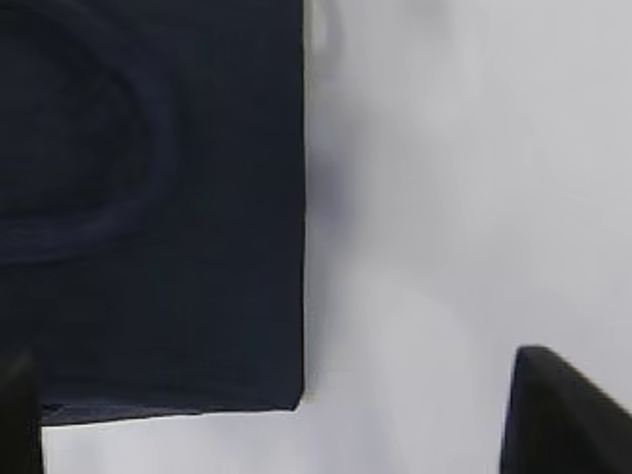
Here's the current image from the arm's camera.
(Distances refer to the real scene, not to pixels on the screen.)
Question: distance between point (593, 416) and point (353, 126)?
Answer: 31.1 centimeters

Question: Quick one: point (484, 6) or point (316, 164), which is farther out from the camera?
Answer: Point (316, 164)

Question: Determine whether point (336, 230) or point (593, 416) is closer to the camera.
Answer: Point (593, 416)

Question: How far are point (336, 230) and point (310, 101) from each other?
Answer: 6.5 centimeters

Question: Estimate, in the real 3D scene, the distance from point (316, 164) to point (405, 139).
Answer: 6.0 centimeters

